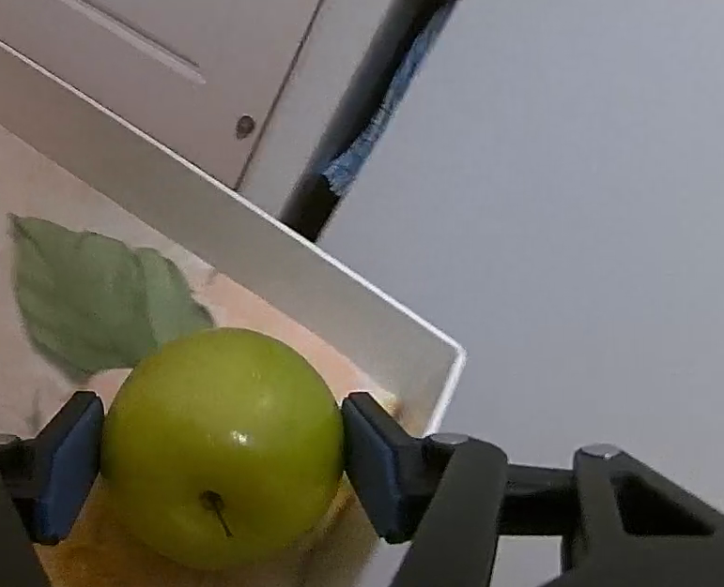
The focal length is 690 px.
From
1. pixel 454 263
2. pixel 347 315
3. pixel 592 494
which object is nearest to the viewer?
pixel 592 494

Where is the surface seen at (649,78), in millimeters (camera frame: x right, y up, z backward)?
(94, 65, -204)

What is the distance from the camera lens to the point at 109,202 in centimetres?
20.8

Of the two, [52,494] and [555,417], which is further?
[555,417]

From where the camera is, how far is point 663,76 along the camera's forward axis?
20.2cm

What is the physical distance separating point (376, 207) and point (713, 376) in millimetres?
156

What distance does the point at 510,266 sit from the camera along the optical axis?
0.869 ft

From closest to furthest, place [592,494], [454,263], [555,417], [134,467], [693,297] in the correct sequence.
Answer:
[592,494] < [134,467] < [693,297] < [454,263] < [555,417]

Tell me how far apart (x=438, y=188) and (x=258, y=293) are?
8.5 cm

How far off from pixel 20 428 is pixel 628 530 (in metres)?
0.14

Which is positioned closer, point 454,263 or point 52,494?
point 52,494

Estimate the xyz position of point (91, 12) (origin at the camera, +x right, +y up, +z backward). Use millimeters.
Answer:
(-502, 540, -1190)

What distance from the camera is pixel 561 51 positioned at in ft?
0.69

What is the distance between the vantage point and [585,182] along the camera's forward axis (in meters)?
0.23

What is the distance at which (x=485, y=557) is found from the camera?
0.231 ft

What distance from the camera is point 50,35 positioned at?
4.125ft

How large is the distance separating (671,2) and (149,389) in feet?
0.60

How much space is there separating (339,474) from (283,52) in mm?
1087

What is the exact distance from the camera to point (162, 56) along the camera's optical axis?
3.958 ft

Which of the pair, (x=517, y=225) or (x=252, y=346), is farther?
(x=517, y=225)

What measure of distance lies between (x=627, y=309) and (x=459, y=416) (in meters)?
0.10

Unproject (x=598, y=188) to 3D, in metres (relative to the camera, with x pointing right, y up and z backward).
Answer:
(0.083, 0.035, -0.233)

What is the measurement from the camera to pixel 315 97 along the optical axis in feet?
0.82
